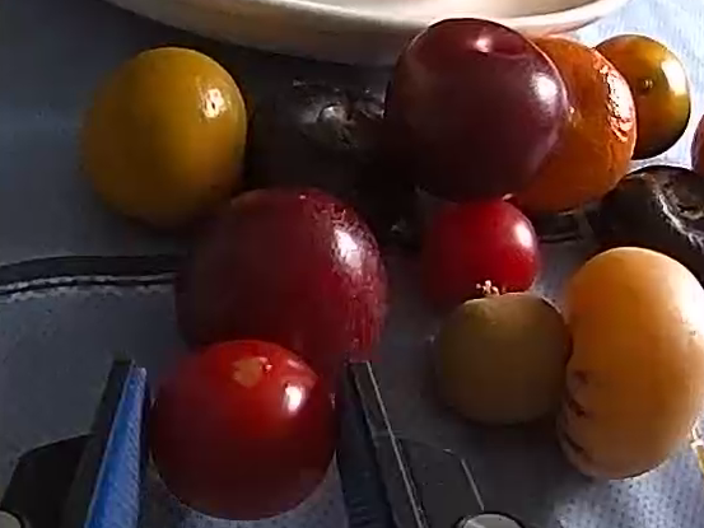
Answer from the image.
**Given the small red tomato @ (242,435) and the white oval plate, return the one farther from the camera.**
The white oval plate, by depth.

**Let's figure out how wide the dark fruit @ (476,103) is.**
Around 0.037 m, I'd say.

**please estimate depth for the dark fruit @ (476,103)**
Looks like 0.150 m.

